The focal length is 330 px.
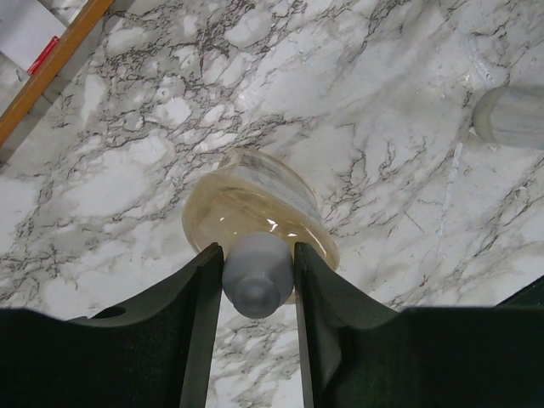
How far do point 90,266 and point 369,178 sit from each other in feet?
0.940

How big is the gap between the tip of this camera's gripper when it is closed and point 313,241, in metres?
0.031

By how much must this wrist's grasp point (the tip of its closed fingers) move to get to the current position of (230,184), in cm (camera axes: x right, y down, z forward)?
(-1.5, -3.0, 2.1)

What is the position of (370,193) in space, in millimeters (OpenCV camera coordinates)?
(89, -14, 312)

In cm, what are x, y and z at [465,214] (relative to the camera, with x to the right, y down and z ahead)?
(18.4, 0.6, 31.9)

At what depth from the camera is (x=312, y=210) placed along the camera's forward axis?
0.192 metres

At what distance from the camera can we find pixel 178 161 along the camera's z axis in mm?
301

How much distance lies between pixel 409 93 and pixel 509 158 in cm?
11.5

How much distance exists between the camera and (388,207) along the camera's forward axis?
0.316 metres

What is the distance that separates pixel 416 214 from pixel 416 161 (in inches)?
2.04

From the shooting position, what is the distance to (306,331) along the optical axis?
0.333ft

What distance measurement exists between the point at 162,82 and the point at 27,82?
0.105 metres

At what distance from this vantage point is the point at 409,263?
33.5 cm

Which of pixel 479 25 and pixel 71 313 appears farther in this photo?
pixel 71 313

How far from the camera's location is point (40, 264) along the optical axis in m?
0.331

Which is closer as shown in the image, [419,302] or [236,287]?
[236,287]

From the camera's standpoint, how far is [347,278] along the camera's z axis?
0.339 metres

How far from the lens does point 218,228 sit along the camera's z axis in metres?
0.168

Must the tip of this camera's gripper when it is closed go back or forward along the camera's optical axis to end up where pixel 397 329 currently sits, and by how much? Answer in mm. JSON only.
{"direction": "back", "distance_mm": 111}

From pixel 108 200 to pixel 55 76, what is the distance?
112mm

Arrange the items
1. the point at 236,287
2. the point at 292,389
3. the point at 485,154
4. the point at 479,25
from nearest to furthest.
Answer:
the point at 236,287
the point at 479,25
the point at 485,154
the point at 292,389

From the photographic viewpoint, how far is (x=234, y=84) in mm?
282

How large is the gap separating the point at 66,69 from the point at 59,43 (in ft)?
0.087

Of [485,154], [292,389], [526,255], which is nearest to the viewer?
[485,154]

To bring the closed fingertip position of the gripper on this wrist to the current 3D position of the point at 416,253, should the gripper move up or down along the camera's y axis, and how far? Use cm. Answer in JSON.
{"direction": "down", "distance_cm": 2.7}

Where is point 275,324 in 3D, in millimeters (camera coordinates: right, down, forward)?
(1, 123, 354)
